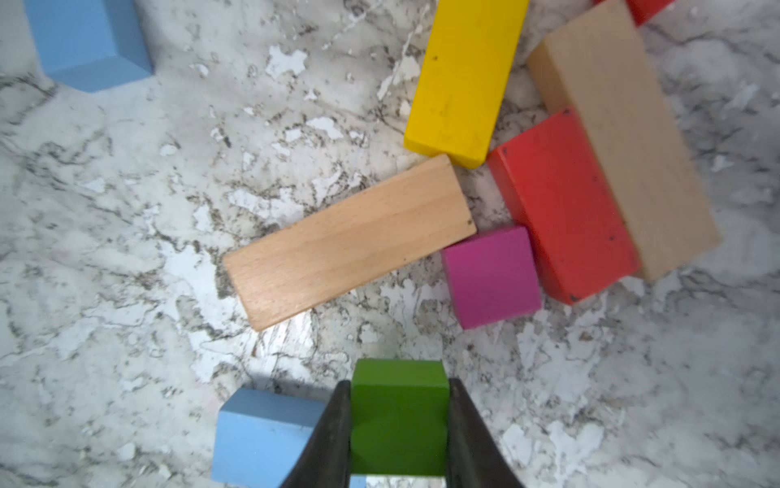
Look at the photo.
In this picture, how far from the camera is the yellow bar near (462,76)?

9.4 centimeters, roughly.

Before I pick it up, is the tan bar near (350,243) wider than 1 centimeter? Write 1 for yes and 0 for no.

1

Checking: how far is the red bar near (566,202) from the green cube near (398,418)?

Roughly 8.8 centimeters.

How long is it, the tan bar near (350,243)?

8.9 centimeters or so.

Distance, the yellow bar near (462,76) to the magenta cube near (492,277)?

I'd say 6.6 centimeters.

